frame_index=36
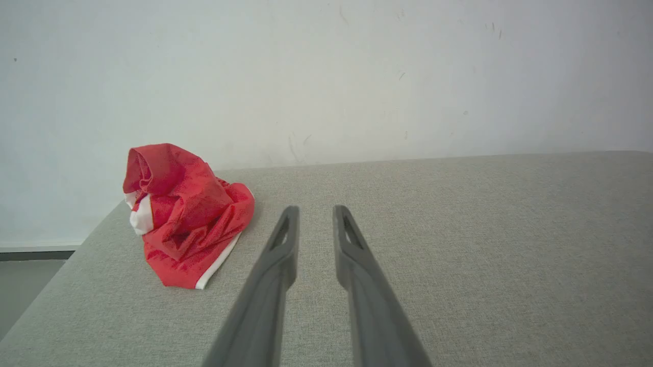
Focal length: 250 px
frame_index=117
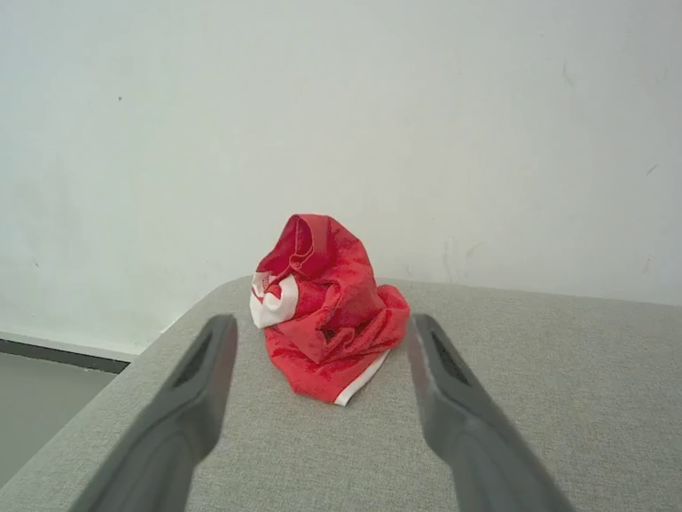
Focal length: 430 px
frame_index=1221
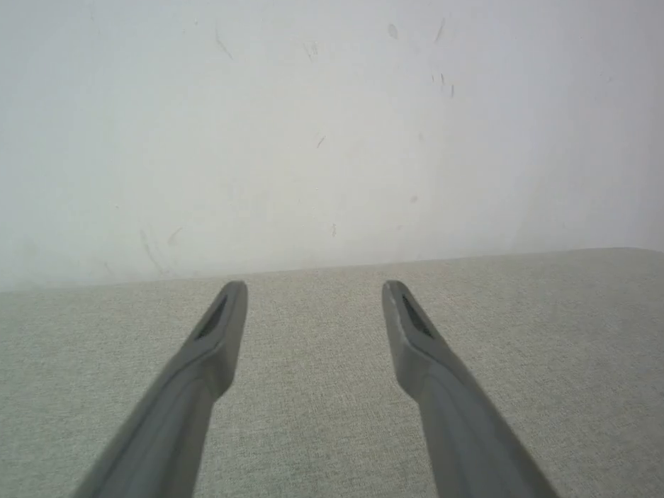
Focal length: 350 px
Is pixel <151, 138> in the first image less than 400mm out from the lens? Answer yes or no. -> No.
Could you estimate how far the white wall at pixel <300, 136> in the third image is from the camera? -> Around 453mm.
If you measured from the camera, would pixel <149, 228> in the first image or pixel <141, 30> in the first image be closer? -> Pixel <149, 228> in the first image.
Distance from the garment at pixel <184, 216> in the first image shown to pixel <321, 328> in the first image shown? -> Around 167mm.
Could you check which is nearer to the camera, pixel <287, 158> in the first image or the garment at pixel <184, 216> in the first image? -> The garment at pixel <184, 216> in the first image.
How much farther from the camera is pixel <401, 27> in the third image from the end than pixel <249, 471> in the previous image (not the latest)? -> 167mm.
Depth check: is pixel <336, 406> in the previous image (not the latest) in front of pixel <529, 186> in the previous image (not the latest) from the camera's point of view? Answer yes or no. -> Yes.
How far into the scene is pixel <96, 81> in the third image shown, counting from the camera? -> Around 375mm.
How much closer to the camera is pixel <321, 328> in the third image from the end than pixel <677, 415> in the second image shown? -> 75mm.
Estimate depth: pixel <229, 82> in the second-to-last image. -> Around 651mm.
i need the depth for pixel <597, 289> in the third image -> Around 374mm.
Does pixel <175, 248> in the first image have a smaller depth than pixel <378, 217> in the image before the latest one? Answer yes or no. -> Yes.
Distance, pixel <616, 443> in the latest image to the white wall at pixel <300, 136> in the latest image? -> Around 423mm.
